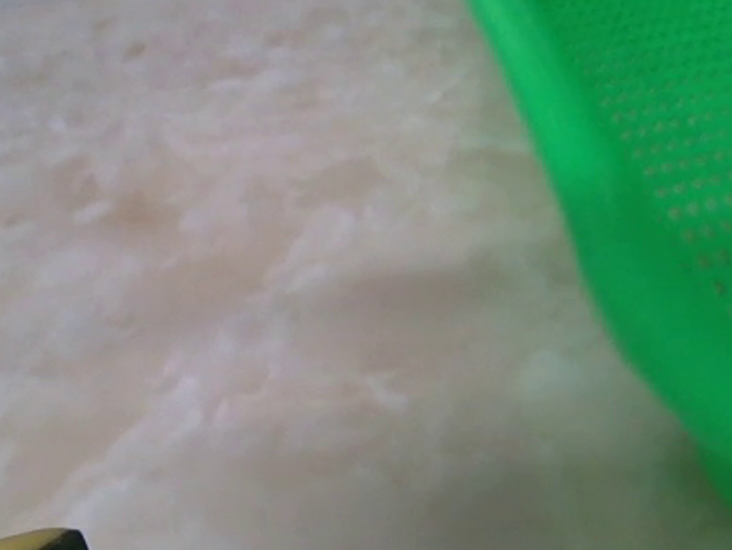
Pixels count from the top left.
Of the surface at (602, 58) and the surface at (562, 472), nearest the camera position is the surface at (562, 472).
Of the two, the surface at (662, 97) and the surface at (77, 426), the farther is the surface at (662, 97).
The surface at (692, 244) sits 232 millimeters from the camera.
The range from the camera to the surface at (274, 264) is 269 millimeters.
